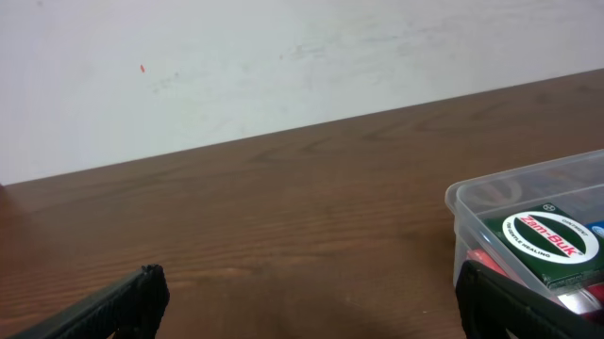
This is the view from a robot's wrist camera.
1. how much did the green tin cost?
i can't tell the price of the green tin from a photo.
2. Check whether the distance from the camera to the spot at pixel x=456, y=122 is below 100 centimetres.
Yes
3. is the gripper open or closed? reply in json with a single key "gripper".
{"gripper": "open"}
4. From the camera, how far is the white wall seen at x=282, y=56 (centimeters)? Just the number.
53.8
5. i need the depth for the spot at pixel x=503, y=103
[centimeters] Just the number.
57.3
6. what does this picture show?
a dark brown wooden surface against a white wall, with a clear plastic container on the right holding a green zam-buk tin and some other things, and black gripper fingers at the bottom edges.
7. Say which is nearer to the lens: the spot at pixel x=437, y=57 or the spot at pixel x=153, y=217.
spot at pixel x=153, y=217
